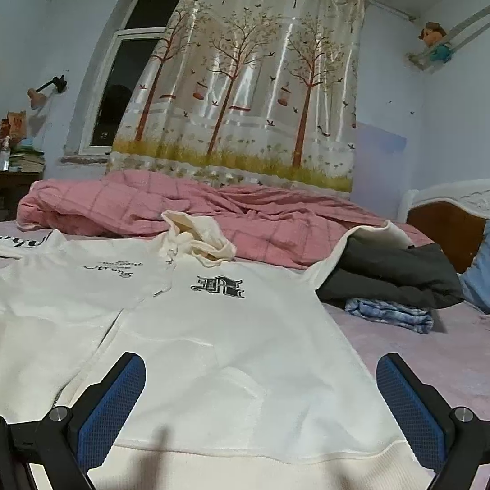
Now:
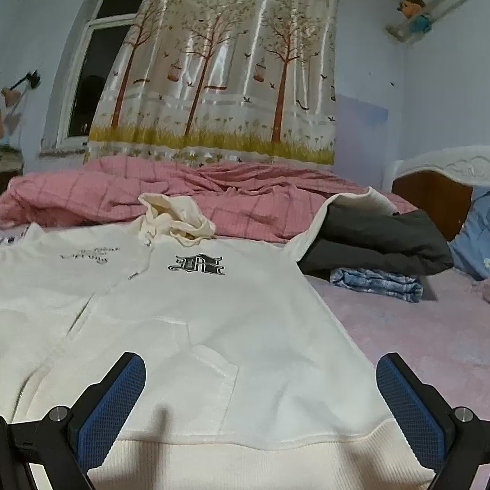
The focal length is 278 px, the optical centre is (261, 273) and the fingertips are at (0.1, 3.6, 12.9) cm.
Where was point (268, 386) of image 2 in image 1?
[292, 408]
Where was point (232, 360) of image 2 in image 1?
[261, 383]
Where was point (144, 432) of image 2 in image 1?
[179, 445]
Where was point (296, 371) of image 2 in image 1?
[316, 395]
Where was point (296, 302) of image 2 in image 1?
[314, 329]
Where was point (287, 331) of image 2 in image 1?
[305, 356]
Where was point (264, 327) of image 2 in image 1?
[286, 353]
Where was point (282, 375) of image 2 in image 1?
[305, 399]
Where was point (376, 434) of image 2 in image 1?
[385, 453]
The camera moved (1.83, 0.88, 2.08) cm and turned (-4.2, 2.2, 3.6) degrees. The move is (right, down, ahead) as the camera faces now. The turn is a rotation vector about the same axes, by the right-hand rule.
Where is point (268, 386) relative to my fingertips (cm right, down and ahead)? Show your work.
In image 1: (292, 408)
Lens distortion: too large to triangulate
Depth by eye ≈ 19.7 cm
Right of the camera ≈ 0.5 cm
Down from the camera ≈ 8.4 cm
From the fingertips = (right, down, depth) - fingertips = (0.5, 8.4, 19.7) - (0.1, 3.6, 12.9) = (0.4, 4.8, 6.8) cm
Between the fingers? no
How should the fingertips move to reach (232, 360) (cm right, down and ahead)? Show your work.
In image 1: (261, 383)
Lens distortion: too large to triangulate
Depth by eye ≈ 22.0 cm
Right of the camera ≈ -2.4 cm
Down from the camera ≈ 7.1 cm
From the fingertips = (right, down, depth) - fingertips = (-2.4, 7.1, 22.0) - (0.1, 3.6, 12.9) = (-2.5, 3.5, 9.1) cm
Between the fingers? no
